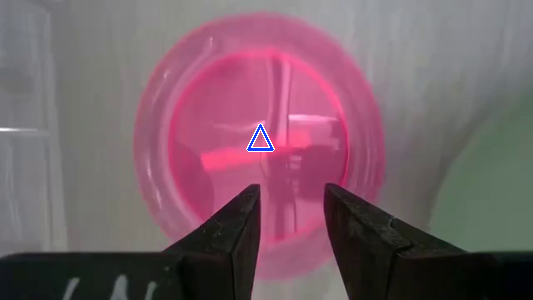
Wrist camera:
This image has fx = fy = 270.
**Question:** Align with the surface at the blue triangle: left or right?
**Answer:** It's left for the surface at the blue triangle.

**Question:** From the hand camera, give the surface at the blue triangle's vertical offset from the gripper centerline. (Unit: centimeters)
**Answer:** That's 0.5 centimetres up, gripper frame.

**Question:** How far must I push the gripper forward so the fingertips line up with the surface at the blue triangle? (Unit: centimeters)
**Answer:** 6.9 centimetres forward.

